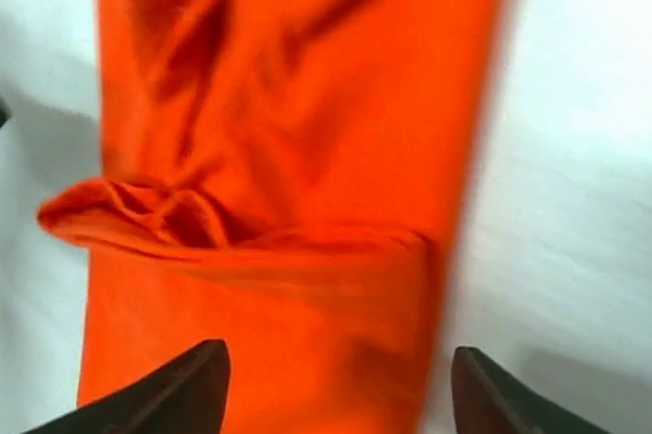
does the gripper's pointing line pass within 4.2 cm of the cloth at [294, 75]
Yes.

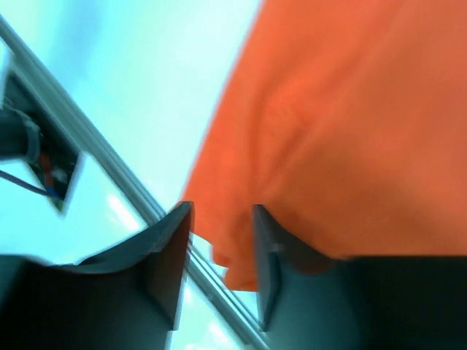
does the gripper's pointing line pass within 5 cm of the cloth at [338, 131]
No.

